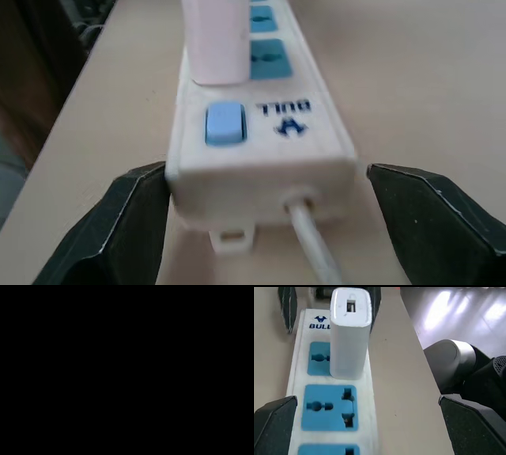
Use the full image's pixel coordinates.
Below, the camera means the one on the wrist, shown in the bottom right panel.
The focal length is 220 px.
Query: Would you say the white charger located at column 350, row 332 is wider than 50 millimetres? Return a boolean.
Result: false
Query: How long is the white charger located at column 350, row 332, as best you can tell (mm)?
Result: 61 millimetres
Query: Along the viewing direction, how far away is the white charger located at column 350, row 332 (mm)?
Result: 127 millimetres
